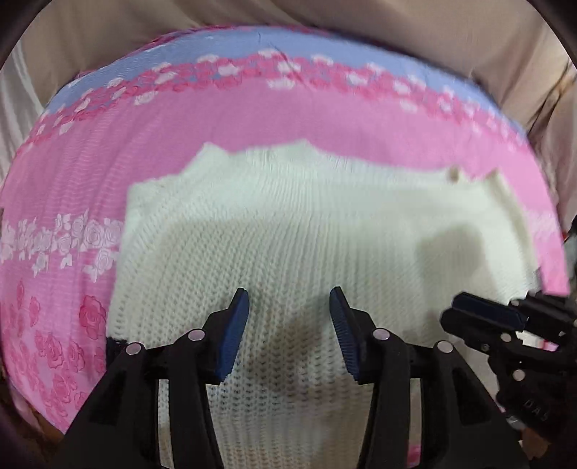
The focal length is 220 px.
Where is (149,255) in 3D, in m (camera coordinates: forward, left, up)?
(0.131, 0.095, -0.014)

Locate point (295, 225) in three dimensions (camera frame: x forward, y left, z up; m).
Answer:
(0.150, -0.005, 0.006)

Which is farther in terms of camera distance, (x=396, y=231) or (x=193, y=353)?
(x=396, y=231)

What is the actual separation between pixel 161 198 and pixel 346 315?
15.6cm

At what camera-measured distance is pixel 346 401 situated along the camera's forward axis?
0.290 ft

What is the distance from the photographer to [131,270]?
0.12 metres

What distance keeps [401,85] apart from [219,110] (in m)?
0.33

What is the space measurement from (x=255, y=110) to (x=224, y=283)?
0.21 metres

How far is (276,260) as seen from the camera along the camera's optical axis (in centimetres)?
13.5

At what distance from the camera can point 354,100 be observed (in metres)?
0.27

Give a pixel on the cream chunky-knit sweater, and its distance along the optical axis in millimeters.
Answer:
(307, 231), 148 millimeters

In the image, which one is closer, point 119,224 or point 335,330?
point 335,330

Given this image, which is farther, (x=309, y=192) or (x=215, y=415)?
(x=309, y=192)

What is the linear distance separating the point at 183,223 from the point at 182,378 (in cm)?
11.3

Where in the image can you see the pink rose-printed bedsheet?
(72, 187)

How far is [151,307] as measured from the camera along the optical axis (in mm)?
112

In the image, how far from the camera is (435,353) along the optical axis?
0.205 feet

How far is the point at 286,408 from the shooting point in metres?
0.09

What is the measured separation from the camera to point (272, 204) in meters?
0.16
